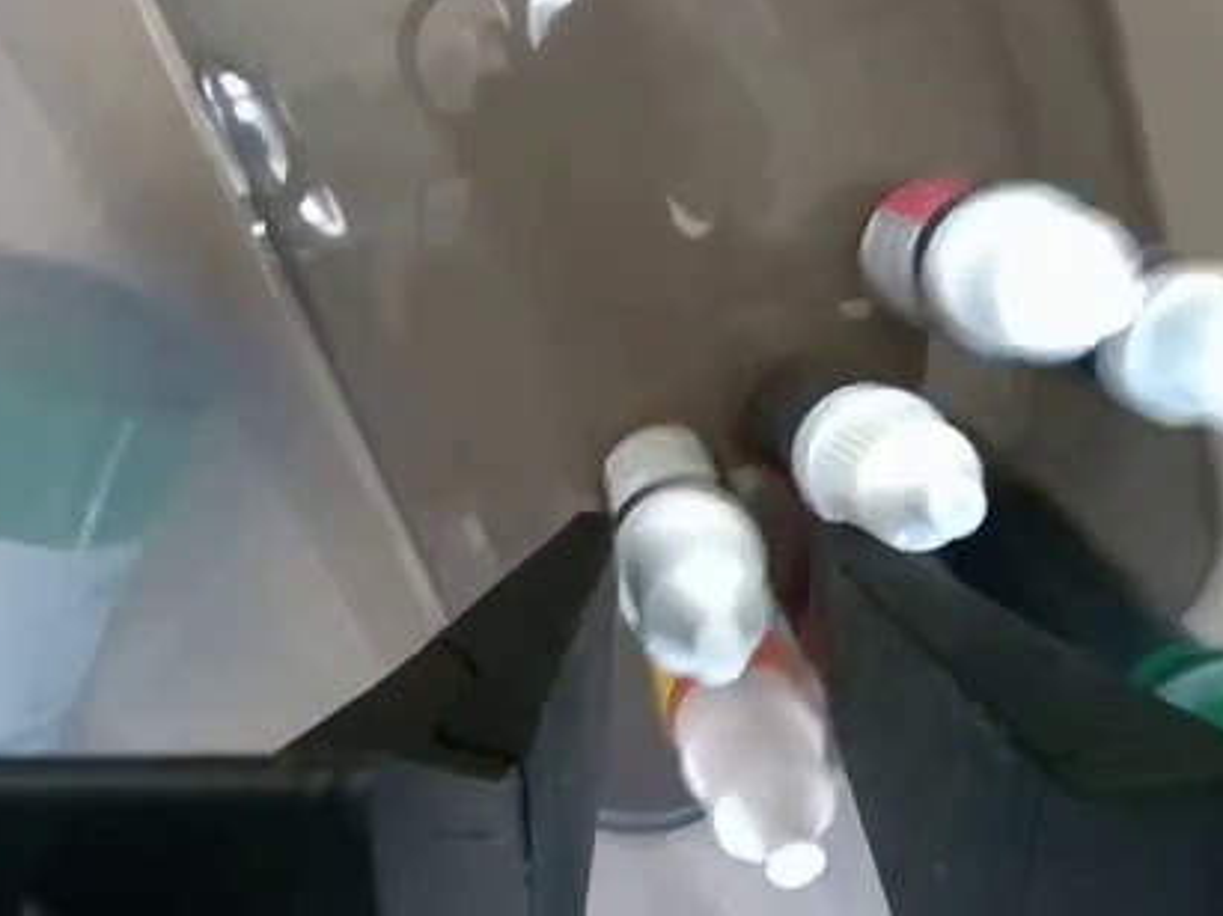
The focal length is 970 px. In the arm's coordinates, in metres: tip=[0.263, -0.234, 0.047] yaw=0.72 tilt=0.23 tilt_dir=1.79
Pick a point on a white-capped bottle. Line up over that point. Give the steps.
White-capped bottle: pixel (691, 587)
Going straight down, the gripper lands at: (716, 557)
Gap right in the image: about -0.003 m
Gap up in the image: about -0.001 m
Image right, in the arm's axes = (cos(yaw), sin(yaw)) = (cos(0.72), sin(0.72)) = (0.752, 0.659)
Image up, in the arm's axes = (-sin(yaw), cos(yaw)) = (-0.659, 0.752)
Move = gap right * image right + gap up * image up = -0.003 * (0.752, 0.659) + (-0.001) * (-0.659, 0.752) = (-0.002, -0.003) m
New position = tip + move = (0.263, -0.234) + (-0.002, -0.003) = (0.261, -0.237) m
Distance to move = sqrt((-0.002)^2 + (-0.003)^2) = 0.004 m
Lined up already (within 0.02 m)? 0.004 < 0.02, so yes
